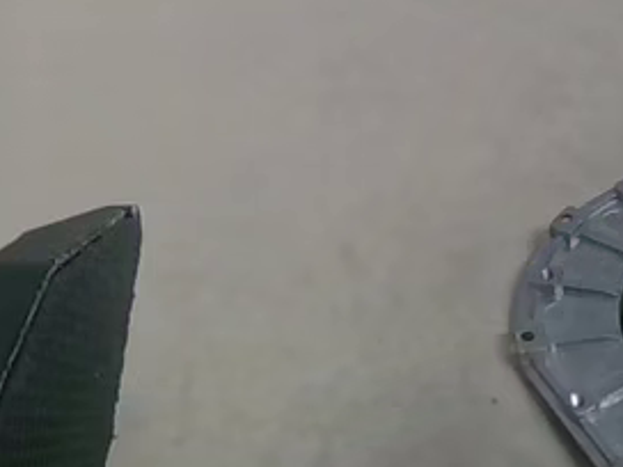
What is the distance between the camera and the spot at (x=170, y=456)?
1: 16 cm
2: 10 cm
1
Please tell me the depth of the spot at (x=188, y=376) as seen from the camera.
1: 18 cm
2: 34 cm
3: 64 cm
1
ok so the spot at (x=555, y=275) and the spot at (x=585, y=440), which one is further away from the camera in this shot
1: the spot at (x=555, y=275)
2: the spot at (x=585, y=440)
1
